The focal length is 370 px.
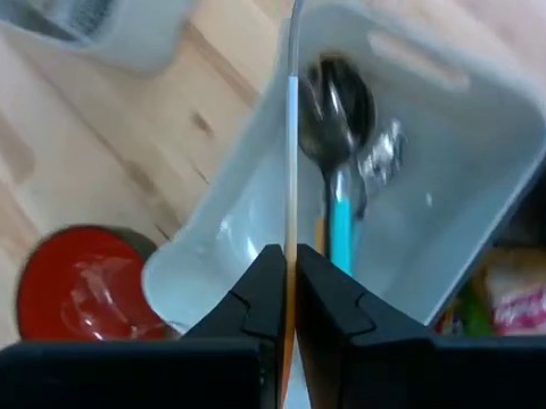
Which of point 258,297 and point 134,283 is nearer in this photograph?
point 258,297

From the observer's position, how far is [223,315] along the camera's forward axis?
0.065 metres

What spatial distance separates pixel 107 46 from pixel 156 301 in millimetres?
158

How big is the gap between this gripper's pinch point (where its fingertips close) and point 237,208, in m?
0.171

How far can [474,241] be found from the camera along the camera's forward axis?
0.175m

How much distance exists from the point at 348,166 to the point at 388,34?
0.265ft

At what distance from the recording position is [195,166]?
0.935ft

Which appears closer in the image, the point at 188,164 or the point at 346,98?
the point at 346,98

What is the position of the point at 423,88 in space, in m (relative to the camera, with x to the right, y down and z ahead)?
(0.099, -0.077, 0.246)

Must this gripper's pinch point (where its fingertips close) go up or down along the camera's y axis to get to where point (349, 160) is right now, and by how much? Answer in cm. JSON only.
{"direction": "up", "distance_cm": 4.6}

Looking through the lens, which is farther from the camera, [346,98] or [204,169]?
[204,169]

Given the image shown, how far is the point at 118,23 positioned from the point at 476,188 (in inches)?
9.27

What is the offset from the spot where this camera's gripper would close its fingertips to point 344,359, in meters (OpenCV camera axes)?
(0.005, 0.007, -0.048)

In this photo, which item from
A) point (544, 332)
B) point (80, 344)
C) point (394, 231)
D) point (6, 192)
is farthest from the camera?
point (6, 192)

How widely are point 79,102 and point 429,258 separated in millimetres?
294

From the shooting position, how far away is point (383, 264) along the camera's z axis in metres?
0.254

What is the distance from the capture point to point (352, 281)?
0.080 meters

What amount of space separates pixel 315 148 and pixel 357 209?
0.165 feet

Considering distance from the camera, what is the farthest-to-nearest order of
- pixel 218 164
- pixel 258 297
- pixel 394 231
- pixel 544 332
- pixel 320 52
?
1. pixel 218 164
2. pixel 394 231
3. pixel 320 52
4. pixel 544 332
5. pixel 258 297

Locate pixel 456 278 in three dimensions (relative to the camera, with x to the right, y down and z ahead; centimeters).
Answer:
(8.3, 3.4, 17.0)

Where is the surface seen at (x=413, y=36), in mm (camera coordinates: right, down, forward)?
(83, -99, 221)

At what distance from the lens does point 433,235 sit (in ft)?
0.794

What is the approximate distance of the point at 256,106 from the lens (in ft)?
0.899

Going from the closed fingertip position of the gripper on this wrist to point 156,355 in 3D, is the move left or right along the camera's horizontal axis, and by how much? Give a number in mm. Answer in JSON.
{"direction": "left", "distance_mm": 17}

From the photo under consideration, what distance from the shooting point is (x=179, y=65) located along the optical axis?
0.938 feet

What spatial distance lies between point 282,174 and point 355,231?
2.55 inches

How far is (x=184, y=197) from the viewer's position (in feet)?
0.943
